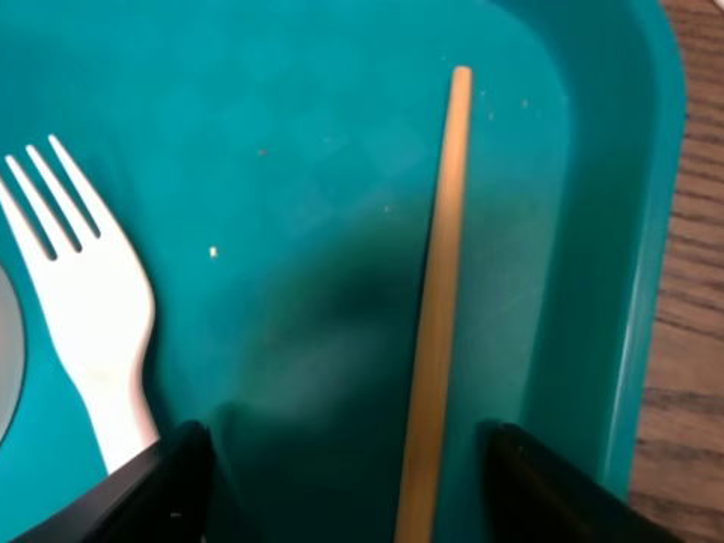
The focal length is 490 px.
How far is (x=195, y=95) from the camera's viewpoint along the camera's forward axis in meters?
0.12

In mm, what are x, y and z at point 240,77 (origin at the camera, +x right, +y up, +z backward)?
(-29, 47, -117)

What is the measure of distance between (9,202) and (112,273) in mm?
35

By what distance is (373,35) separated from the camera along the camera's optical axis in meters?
0.11

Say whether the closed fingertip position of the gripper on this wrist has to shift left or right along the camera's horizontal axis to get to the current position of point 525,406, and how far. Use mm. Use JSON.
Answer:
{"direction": "right", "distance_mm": 36}

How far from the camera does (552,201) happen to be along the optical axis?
10.6 cm

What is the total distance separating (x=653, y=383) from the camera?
0.333 ft

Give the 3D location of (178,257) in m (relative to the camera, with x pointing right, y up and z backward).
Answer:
(-0.043, 0.003, -0.113)

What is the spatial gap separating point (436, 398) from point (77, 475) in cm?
8.3

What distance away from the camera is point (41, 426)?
112 mm

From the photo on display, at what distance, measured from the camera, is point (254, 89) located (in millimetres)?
116

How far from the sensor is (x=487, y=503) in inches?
3.93

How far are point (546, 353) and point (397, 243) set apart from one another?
0.04m

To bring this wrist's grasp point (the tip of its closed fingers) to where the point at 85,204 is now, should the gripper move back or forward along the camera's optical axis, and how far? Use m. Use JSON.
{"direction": "forward", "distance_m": 0.021}

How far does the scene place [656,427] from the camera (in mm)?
100

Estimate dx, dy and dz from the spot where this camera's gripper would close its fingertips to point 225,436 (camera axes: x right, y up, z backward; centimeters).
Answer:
(-2.6, -0.1, -1.0)

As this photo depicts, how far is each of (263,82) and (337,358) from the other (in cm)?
6.7

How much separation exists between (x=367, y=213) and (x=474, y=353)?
0.04 metres

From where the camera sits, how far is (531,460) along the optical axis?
0.08 metres

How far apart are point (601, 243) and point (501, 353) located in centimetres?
2.9

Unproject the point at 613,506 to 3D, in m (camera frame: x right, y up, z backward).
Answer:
(0.032, -0.030, -0.063)

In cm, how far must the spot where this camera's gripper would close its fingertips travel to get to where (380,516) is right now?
1.8
